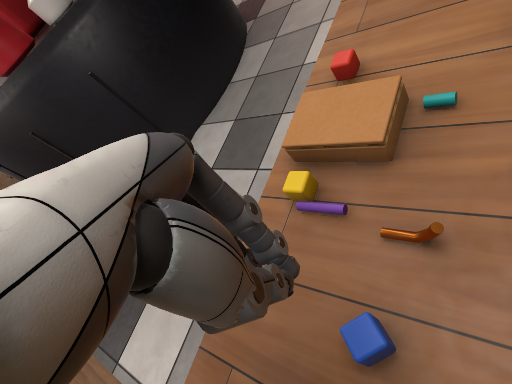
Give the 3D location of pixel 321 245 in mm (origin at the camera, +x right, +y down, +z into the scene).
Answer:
(71, 58, 347)

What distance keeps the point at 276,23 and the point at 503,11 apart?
2.36 meters

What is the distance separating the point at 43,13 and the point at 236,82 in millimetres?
1192

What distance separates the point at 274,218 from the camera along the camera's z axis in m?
0.41

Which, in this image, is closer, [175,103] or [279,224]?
[279,224]

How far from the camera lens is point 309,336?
0.999 ft

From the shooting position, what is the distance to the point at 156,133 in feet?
0.41

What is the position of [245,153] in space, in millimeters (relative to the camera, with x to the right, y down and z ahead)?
(-61, -223, 1846)

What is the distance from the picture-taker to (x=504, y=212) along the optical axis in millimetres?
264

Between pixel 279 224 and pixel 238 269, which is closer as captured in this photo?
pixel 238 269

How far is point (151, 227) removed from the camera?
0.08 m

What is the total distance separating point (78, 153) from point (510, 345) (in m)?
2.34

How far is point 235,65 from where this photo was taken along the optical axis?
2.44 metres

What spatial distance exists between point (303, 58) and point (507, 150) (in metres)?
1.89

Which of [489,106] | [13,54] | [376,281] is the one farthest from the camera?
[13,54]

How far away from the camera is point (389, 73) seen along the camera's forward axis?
1.369 feet

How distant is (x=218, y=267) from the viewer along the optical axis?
3.74 inches

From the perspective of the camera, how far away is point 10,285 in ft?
0.17

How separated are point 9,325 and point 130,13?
2179 millimetres

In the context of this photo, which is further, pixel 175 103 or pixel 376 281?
pixel 175 103

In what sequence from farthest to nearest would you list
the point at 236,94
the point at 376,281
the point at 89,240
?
the point at 236,94 > the point at 376,281 > the point at 89,240

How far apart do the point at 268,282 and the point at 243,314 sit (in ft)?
0.10

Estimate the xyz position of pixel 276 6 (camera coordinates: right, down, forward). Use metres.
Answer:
(0.168, -1.517, 2.610)
